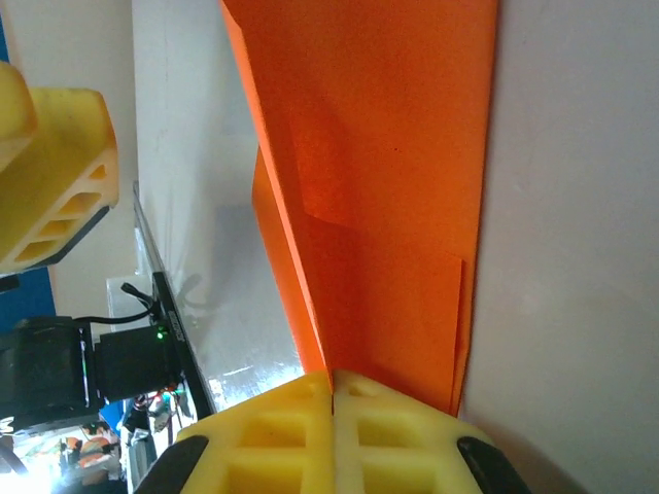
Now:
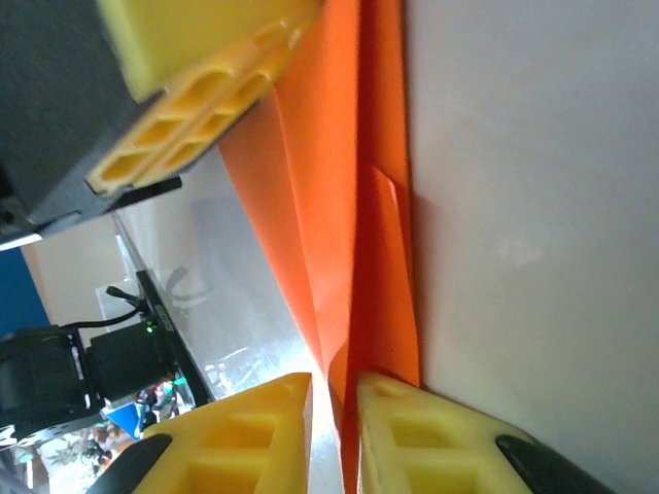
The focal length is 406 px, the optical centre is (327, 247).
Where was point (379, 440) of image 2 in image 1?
on the gripper
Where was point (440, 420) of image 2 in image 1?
on the gripper
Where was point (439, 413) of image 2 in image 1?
on the gripper
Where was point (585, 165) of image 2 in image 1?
out of view
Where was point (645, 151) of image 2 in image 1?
out of view
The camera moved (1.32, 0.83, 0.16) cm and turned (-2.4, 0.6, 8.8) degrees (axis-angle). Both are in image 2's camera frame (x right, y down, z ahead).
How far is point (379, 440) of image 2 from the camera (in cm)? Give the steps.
In image 1: it moves with the camera, so can't triangulate
Depth ≈ 6.3 cm
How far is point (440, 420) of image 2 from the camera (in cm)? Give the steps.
In image 1: it moves with the camera, so can't triangulate
Depth ≈ 7.1 cm
